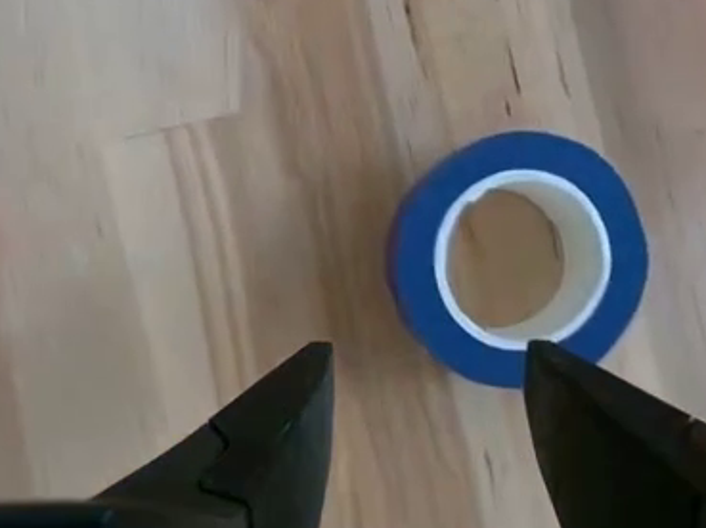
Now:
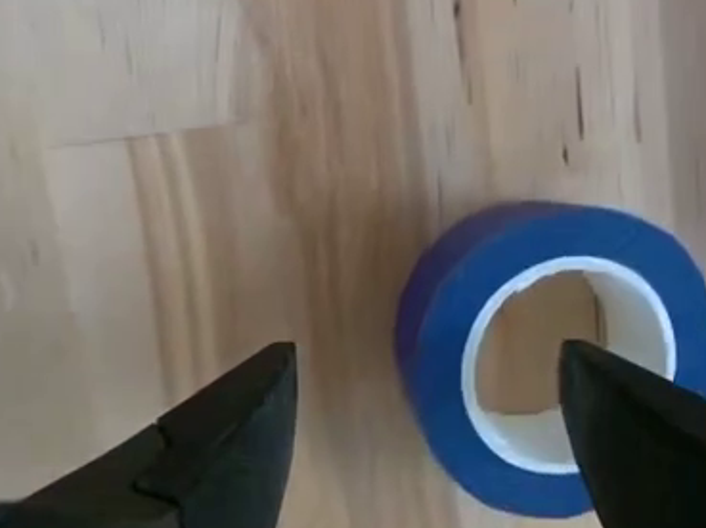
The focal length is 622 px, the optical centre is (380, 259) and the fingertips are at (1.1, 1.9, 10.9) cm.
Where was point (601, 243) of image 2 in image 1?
[534, 159]
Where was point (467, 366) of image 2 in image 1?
[440, 266]
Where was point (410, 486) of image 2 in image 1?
[414, 394]
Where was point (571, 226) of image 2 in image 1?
[507, 148]
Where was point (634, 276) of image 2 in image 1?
[564, 182]
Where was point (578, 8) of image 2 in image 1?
out of view
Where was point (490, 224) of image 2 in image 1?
[447, 161]
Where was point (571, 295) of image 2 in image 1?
[517, 203]
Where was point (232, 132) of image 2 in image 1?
[243, 119]
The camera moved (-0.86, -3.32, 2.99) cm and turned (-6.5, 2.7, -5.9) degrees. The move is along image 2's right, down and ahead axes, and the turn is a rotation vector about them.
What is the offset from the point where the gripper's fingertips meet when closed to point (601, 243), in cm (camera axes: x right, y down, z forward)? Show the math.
Match in image 1: (534, 159)
Lens distortion: small
With the camera's turn undone = (534, 159) rotated by (6.5, -2.7, 5.9) degrees = (520, 102)
Shift in y = 102 − 243 = -141 px
Pixels from centre = 102 − 259 = -157 px
Depth = (focal length × move down − pixels from centre × move ahead) / shift = (622 × (-3.32) − (-157) × 2.99) / (-141) = (-2065.04 − (-469.43)) / (-141) = -1595.61 / (-141) = 11.3 cm
Right of the camera = (x − centre x) × depth / focal length = (601 − 380) × 11.3 / 622 = 4.0 cm
Down from the camera = (y − centre y) × depth / focal length = (243 − 259) × 11.3 / 622 = -0.3 cm
Offset = (right, down, depth) − fingertips = (4.0, -0.3, 11.3) − (1.1, 1.9, 10.9) = (2.9, -2.2, 0.4) cm
Would closing now pinch that exact spot? no
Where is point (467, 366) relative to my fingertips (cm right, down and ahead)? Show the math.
Match in image 1: (440, 266)
Lens distortion: small
With the camera's turn undone = (440, 266) rotated by (6.5, -2.7, 5.9) degrees = (413, 200)
Shift in y = 200 − 366 = -166 px
Pixels from centre = 200 − 259 = -59 px
Depth = (focal length × move down − pixels from centre × move ahead) / shift = (622 × (-3.32) − (-59) × 2.99) / (-166) = (-2065.04 − (-176.41)) / (-166) = -1888.63 / (-166) = 11.4 cm
Right of the camera = (x − centre x) × depth / focal length = (467 − 380) × 11.4 / 622 = 1.6 cm
Down from the camera = (y − centre y) × depth / focal length = (366 − 259) × 11.4 / 622 = 2.0 cm
Offset = (right, down, depth) − fingertips = (1.6, 2.0, 11.4) − (1.1, 1.9, 10.9) = (0.5, 0.1, 0.5) cm
Would closing now pinch that exact spot? yes
